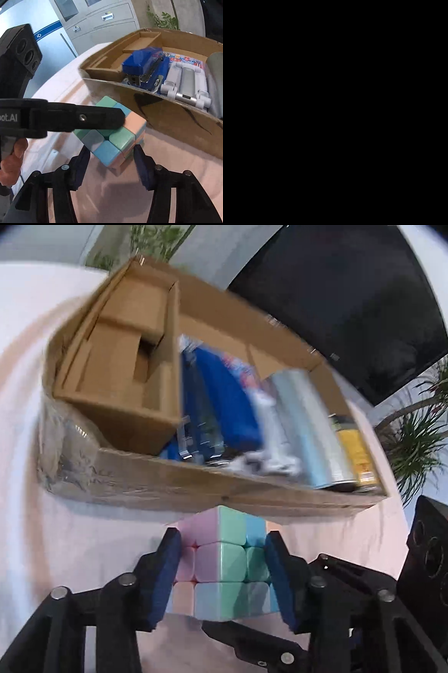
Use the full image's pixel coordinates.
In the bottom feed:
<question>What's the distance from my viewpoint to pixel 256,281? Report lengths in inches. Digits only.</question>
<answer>23.9</answer>
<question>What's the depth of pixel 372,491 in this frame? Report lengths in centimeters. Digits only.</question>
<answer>26.6</answer>
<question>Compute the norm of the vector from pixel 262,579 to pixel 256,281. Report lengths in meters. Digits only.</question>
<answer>0.784</answer>
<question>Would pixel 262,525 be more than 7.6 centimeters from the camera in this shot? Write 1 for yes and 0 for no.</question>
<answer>1</answer>
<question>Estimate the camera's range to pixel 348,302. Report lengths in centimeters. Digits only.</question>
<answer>65.9</answer>
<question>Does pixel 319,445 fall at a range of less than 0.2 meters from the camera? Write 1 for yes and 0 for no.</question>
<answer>0</answer>
